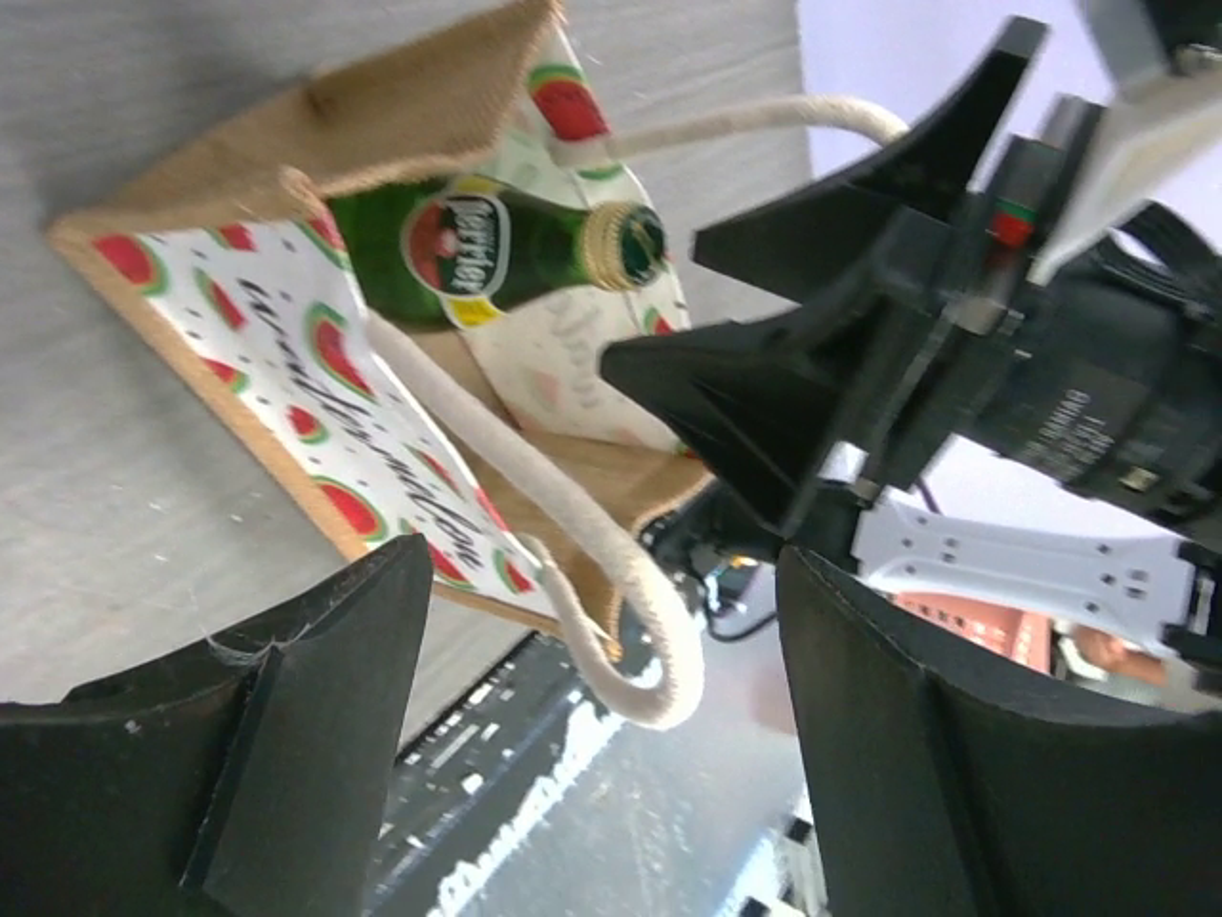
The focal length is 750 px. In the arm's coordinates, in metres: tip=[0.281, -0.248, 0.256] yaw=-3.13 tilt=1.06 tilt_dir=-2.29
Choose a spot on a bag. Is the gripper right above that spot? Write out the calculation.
Bag: at (218, 253)
Spot straight below the gripper: (147, 430)
Offset right in the picture ≈ -0.001 m
Offset up in the picture ≈ 0.065 m
Picture right, in the arm's axes = (cos(yaw), sin(yaw)) = (cos(-3.13), sin(-3.13)) = (-1.000, -0.012)
Picture up, in the arm's axes = (-sin(yaw), cos(yaw)) = (0.012, -1.000)
Move = offset right · picture right + offset up · picture up = -0.001 · (-1.000, -0.012) + 0.065 · (0.012, -1.000) = (0.002, -0.065) m
Target = tip + move = (0.281, -0.248) + (0.002, -0.065) = (0.283, -0.313) m
Distance to move = √(0.002² + (-0.065)²) = 0.065 m
Lined up (within 0.02 m)? 0.065 ≥ 0.02, so no
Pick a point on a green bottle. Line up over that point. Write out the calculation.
Green bottle: at (447, 253)
Spot straight below the gripper: (147, 430)
Offset right in the picture ≈ 0.062 m
Offset up in the picture ≈ 0.068 m
Picture right, in the arm's axes = (cos(yaw), sin(yaw)) = (cos(-3.13), sin(-3.13)) = (-1.000, -0.012)
Picture up, in the arm's axes = (-sin(yaw), cos(yaw)) = (0.012, -1.000)
Move = offset right · picture right + offset up · picture up = 0.062 · (-1.000, -0.012) + 0.068 · (0.012, -1.000) = (-0.061, -0.069) m
Target = tip + move = (0.281, -0.248) + (-0.061, -0.069) = (0.220, -0.317) m
Distance to move = √((-0.061)² + (-0.069)²) = 0.092 m
Lined up to begin with (within 0.02 m)? 0.092 ≥ 0.02, so no
